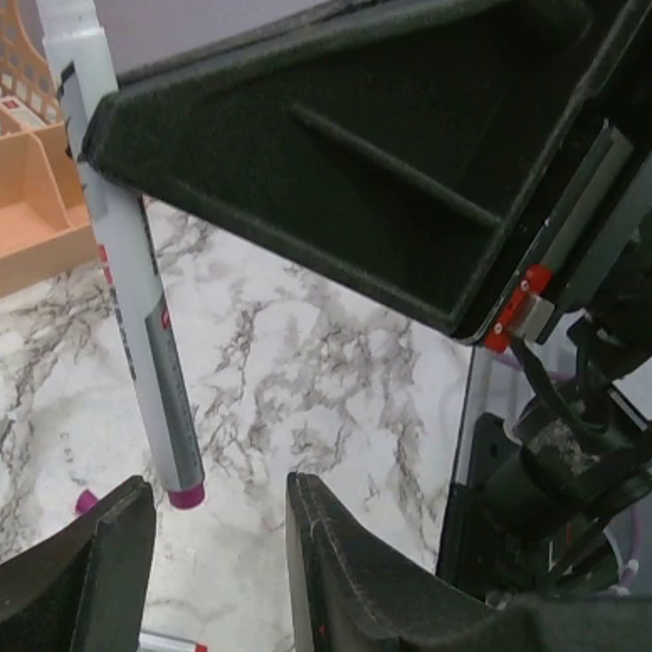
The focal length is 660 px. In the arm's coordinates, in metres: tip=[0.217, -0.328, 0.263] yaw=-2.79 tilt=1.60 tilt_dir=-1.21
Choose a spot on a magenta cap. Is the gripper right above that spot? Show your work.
Magenta cap: at (182, 499)
Spot straight below the gripper: (211, 502)
Gap right in the picture ≈ -0.006 m
Gap up in the picture ≈ 0.001 m
Picture right, in the arm's axes = (cos(yaw), sin(yaw)) = (cos(-2.79), sin(-2.79)) = (-0.939, -0.344)
Picture up, in the arm's axes = (-sin(yaw), cos(yaw)) = (0.344, -0.939)
Move = gap right × picture right + gap up × picture up = -0.006 × (-0.939, -0.344) + 0.001 × (0.344, -0.939) = (0.006, 0.001) m
Goal = tip + move = (0.217, -0.328) + (0.006, 0.001) = (0.223, -0.327) m
Length of the move = √(0.006² + 0.001²) = 0.006 m
Lined up (within 0.02 m)? 0.006 < 0.02, so yes
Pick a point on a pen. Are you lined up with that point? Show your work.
Pen: at (78, 49)
Spot straight below the gripper: (211, 502)
Gap right in the picture ≈ -0.043 m
Gap up in the picture ≈ 0.020 m
Picture right, in the arm's axes = (cos(yaw), sin(yaw)) = (cos(-2.79), sin(-2.79)) = (-0.939, -0.344)
Picture up, in the arm's axes = (-sin(yaw), cos(yaw)) = (0.344, -0.939)
Move = gap right × picture right + gap up × picture up = -0.043 × (-0.939, -0.344) + 0.020 × (0.344, -0.939) = (0.047, -0.004) m
Goal = tip + move = (0.217, -0.328) + (0.047, -0.004) = (0.264, -0.332) m
Length of the move = √(0.047² + (-0.004)²) = 0.047 m
Lined up (within 0.02 m)? 0.047 ≥ 0.02, so no
